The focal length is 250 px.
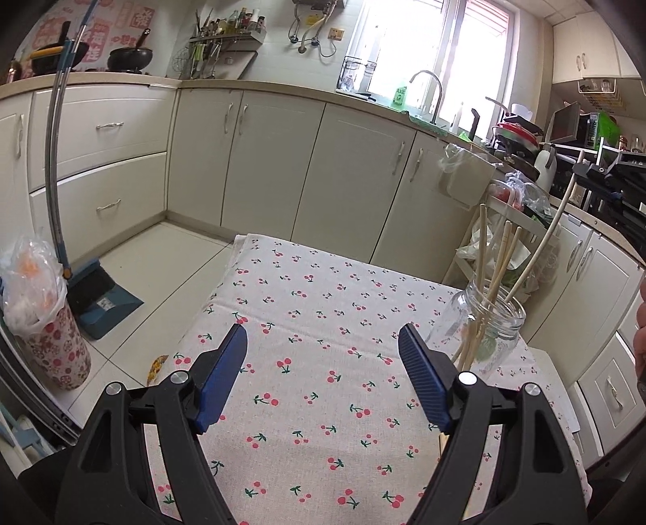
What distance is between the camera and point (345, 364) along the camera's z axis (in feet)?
0.759

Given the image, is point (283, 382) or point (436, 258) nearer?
point (283, 382)

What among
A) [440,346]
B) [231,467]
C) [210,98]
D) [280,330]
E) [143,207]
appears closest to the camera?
[231,467]

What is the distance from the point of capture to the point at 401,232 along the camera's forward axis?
40.06 inches

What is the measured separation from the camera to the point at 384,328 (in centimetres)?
29.8

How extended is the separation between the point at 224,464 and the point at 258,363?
0.100 metres

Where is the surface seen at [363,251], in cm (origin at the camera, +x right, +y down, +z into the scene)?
(19.0, -4.9, 110.2)

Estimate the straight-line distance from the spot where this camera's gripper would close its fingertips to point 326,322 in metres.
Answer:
0.153

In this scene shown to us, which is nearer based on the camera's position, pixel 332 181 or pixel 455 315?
pixel 455 315

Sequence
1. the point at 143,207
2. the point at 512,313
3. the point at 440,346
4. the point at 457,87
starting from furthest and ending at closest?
the point at 457,87, the point at 143,207, the point at 440,346, the point at 512,313

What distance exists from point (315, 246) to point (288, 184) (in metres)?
0.308

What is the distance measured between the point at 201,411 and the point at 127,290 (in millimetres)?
961

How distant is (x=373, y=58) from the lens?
46.05 inches

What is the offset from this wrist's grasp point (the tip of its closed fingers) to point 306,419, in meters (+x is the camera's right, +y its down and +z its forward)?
(-0.012, 0.089, 0.038)

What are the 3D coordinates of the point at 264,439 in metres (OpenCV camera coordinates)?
(-0.041, 0.127, 0.143)

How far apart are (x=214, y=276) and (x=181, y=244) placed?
303mm

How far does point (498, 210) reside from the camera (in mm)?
708

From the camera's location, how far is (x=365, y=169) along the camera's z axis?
935mm

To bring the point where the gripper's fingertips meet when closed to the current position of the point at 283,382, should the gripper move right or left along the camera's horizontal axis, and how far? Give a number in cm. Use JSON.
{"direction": "left", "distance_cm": 3.2}

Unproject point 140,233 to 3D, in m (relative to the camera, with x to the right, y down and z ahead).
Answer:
(-0.934, -0.151, 1.032)

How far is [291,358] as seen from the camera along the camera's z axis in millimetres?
222

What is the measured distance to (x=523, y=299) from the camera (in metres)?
0.795

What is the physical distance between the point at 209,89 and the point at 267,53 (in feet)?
2.143

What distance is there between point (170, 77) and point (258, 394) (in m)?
1.931

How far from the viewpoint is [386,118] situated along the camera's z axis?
0.824 m

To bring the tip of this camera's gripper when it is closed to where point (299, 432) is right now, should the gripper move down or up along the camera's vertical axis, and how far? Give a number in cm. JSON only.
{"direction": "down", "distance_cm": 9.4}

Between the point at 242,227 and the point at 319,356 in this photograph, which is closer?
the point at 319,356
